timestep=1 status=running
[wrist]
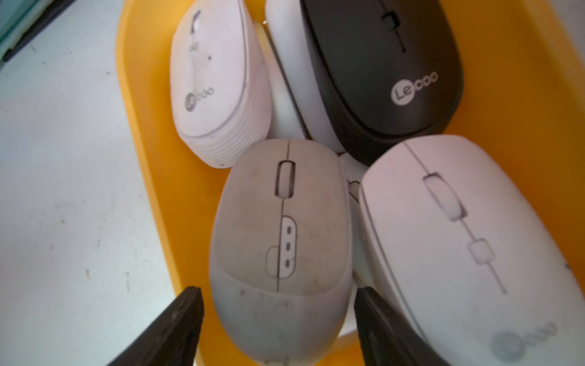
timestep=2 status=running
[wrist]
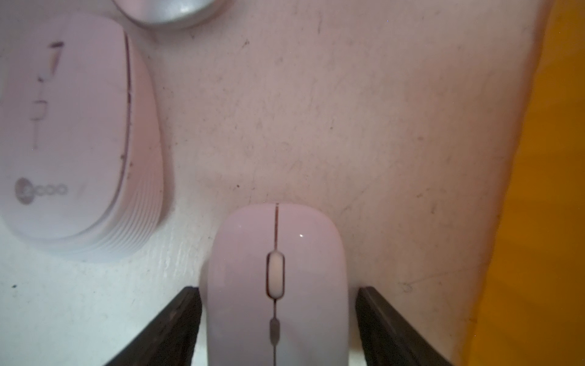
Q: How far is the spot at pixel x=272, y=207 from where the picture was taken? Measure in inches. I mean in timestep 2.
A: 3.3
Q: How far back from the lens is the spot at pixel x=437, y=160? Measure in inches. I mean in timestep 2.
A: 3.7
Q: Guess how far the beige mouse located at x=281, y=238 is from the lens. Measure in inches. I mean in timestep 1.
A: 3.4
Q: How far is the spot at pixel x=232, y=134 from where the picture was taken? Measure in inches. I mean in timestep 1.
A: 4.6
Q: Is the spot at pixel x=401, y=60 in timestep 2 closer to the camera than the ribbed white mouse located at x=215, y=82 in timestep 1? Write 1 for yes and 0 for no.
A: 1
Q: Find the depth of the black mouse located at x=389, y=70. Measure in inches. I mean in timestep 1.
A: 3.6
